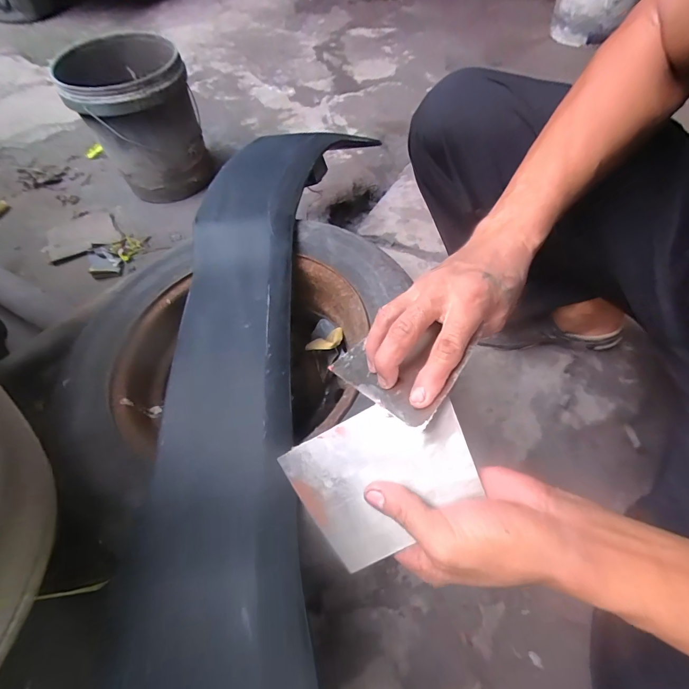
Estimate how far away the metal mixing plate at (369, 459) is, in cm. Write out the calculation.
Opposite edges: (308, 515), (463, 432)
True span: about 13.2 cm
Apparent span = sqrt((463 - 308)^2 + (515 - 432)^2) = 176 px
Focal length: about 360 px
Depth = focal length * true span / apparent span = 360 * 13.2 / 176 = 27.0 cm
